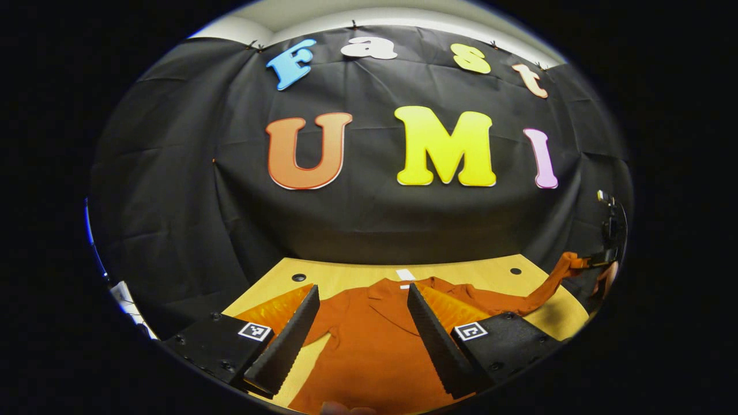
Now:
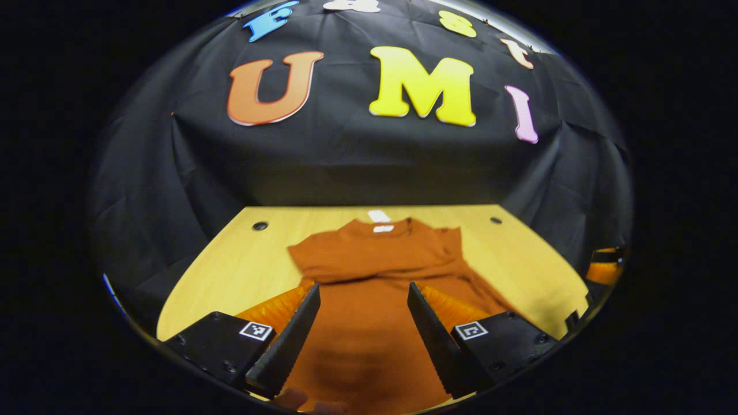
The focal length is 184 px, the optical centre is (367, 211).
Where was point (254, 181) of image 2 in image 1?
[295, 238]
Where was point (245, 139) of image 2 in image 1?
[287, 202]
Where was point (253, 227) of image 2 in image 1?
[293, 278]
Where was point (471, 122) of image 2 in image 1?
[492, 182]
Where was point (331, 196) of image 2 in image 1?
[364, 256]
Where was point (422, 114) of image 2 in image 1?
[445, 180]
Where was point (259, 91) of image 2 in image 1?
[296, 155]
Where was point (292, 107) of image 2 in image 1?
[328, 175]
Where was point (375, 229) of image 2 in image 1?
[401, 287]
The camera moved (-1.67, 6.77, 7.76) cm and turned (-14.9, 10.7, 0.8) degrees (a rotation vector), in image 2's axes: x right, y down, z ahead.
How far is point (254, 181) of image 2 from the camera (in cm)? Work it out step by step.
In image 1: (295, 238)
Lens distortion: too large to triangulate
Depth ≈ 52.4 cm
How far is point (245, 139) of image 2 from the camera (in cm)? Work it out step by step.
In image 1: (287, 202)
Lens distortion: too large to triangulate
Depth ≈ 43.4 cm
